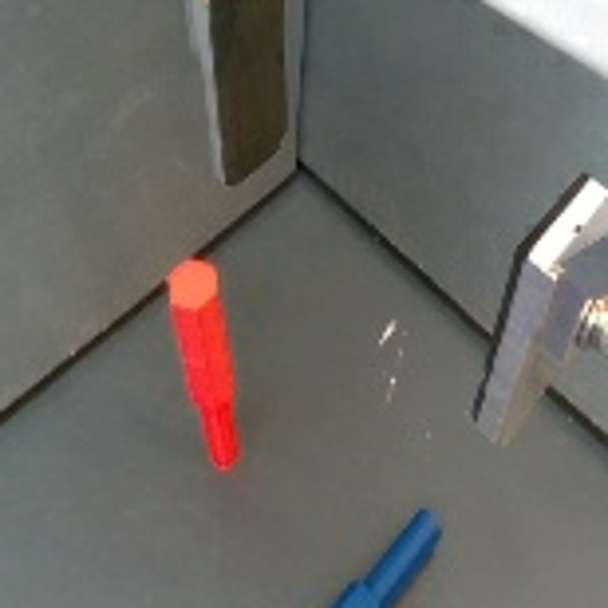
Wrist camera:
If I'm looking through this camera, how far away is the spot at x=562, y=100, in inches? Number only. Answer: 13.9
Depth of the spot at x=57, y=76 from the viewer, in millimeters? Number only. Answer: 363
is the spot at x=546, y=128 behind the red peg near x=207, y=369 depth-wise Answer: yes
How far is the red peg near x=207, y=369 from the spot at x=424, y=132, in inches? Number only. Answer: 7.9
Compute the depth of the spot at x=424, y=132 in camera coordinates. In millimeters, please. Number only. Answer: 401
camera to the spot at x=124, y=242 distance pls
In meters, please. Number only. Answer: 0.381
